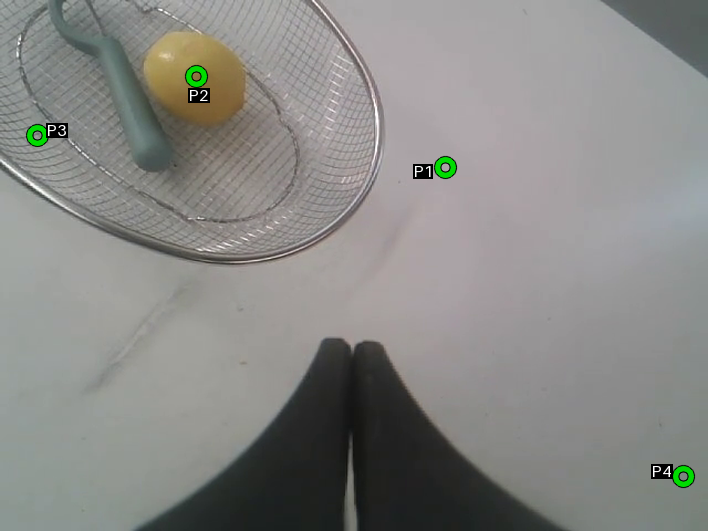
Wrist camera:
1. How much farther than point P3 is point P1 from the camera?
~6.7 centimetres
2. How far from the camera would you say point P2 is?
~34.5 centimetres
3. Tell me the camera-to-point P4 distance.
~38.9 centimetres
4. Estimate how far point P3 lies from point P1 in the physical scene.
~29.1 centimetres
